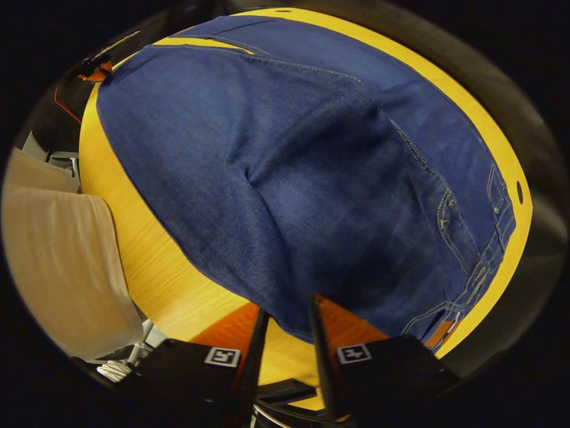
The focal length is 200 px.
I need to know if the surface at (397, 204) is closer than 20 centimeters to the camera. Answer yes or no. Yes.
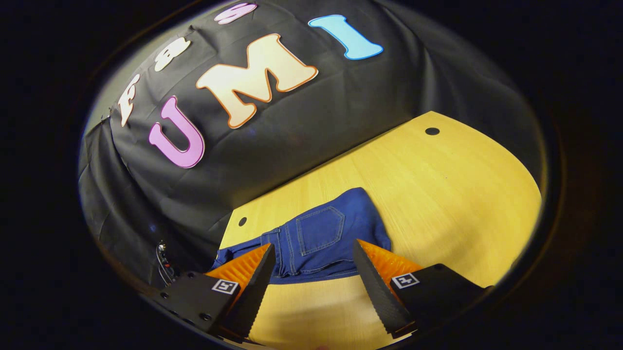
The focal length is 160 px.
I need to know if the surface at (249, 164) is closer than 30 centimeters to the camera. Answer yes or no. No.
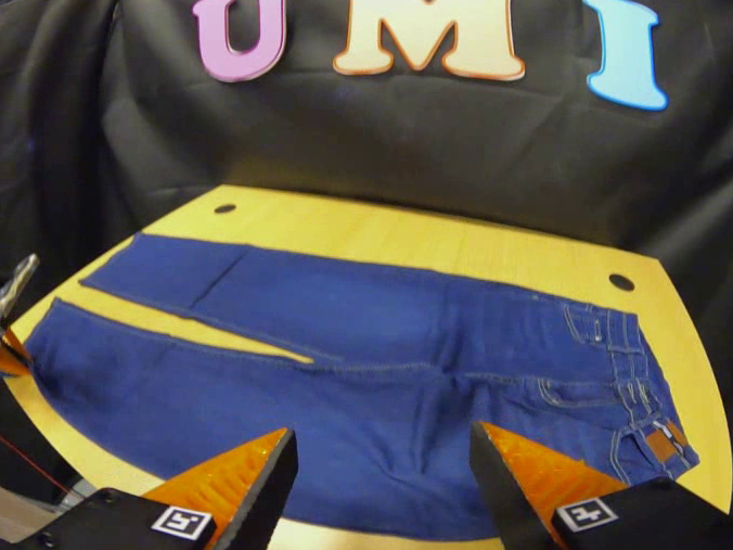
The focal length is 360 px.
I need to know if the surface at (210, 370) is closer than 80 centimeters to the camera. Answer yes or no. Yes.
